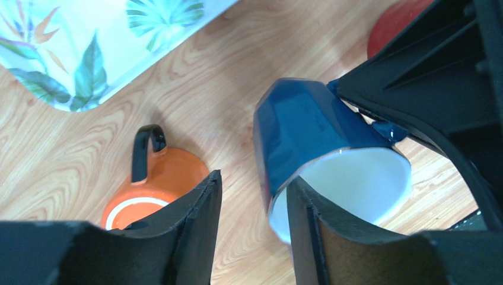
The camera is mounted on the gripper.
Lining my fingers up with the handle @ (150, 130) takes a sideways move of 9.5 cm to the left.
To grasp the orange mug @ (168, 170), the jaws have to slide left.
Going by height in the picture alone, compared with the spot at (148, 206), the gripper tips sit higher.
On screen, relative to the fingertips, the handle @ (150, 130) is higher.
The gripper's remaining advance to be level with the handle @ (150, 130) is 7.7 cm.
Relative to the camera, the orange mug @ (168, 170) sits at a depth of 23.3 cm.
